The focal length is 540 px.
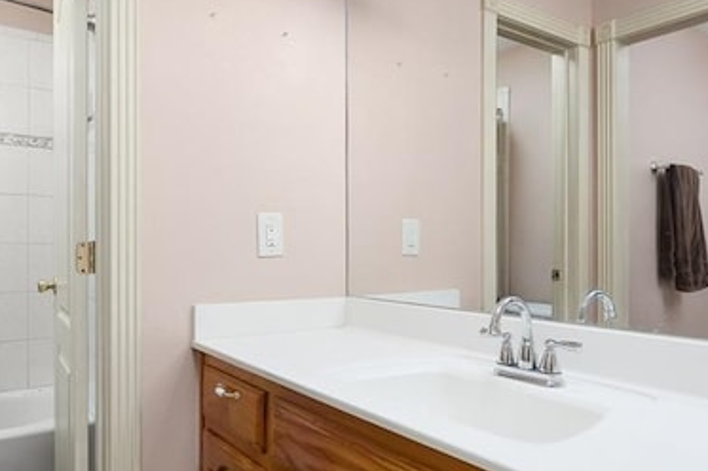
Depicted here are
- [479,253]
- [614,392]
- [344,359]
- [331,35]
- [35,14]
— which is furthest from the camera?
[35,14]

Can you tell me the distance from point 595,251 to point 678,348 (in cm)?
26

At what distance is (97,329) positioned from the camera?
135 centimetres

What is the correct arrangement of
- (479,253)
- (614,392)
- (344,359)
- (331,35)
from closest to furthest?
1. (614,392)
2. (344,359)
3. (479,253)
4. (331,35)

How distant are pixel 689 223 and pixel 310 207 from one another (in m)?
0.99

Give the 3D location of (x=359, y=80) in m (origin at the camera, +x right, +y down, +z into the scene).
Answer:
(0.01, -0.50, 1.80)

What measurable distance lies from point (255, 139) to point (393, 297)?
24.9 inches

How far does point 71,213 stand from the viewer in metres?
1.52

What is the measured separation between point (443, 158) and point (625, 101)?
1.75ft

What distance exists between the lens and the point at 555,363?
3.68 feet

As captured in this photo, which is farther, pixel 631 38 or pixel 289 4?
pixel 289 4

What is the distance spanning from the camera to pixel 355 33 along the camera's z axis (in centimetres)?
182

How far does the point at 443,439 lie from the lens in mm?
736

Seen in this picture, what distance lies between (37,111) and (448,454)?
9.15ft

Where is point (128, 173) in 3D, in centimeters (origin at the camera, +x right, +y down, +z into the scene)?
(-58, -16, 133)

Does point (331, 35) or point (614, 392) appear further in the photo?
point (331, 35)

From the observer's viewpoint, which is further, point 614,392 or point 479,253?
point 479,253

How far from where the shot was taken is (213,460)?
4.55 ft

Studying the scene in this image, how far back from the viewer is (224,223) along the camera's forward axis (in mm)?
1526

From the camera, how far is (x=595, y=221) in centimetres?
124

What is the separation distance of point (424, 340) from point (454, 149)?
55 centimetres

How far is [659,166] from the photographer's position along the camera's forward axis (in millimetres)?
1153

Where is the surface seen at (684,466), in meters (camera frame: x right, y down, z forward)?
(0.39, 0.28, 0.69)
